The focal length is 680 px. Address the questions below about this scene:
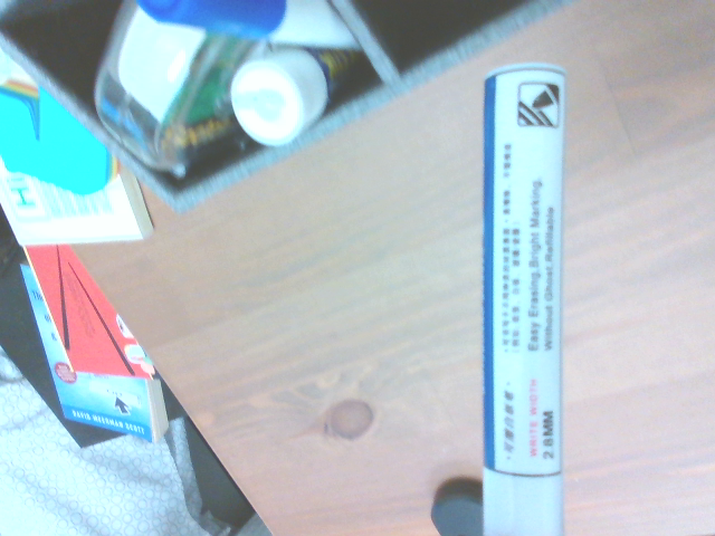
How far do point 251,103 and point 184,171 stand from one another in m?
0.055

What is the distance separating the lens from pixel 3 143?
30.1 cm

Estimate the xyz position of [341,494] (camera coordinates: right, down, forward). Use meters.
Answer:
(-0.010, 0.127, 0.372)

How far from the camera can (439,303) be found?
11.74 inches

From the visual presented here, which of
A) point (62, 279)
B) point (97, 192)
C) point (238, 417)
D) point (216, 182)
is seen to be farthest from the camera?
point (62, 279)

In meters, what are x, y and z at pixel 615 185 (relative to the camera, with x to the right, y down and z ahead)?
(0.095, -0.028, 0.254)

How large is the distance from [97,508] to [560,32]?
3.030ft

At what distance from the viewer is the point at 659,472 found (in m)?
0.303

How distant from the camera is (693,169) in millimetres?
243

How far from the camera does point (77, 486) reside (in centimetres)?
94.0

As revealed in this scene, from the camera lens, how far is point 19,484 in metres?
0.934

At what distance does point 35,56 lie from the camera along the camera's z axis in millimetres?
194

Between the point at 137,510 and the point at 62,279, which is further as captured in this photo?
the point at 137,510

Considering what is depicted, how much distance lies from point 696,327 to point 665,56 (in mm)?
107

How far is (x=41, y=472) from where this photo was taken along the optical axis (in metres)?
0.942

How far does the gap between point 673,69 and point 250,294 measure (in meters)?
0.202

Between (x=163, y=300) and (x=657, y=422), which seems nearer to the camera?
(x=657, y=422)

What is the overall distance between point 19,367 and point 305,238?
71.9 cm

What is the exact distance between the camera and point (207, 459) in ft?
3.113

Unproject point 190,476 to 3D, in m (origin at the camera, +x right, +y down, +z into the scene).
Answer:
(-0.232, 0.296, 0.942)

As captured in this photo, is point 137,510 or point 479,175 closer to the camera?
point 479,175

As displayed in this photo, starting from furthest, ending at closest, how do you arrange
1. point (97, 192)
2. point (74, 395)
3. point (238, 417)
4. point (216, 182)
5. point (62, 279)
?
point (74, 395)
point (62, 279)
point (238, 417)
point (97, 192)
point (216, 182)

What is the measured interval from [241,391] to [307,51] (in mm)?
221
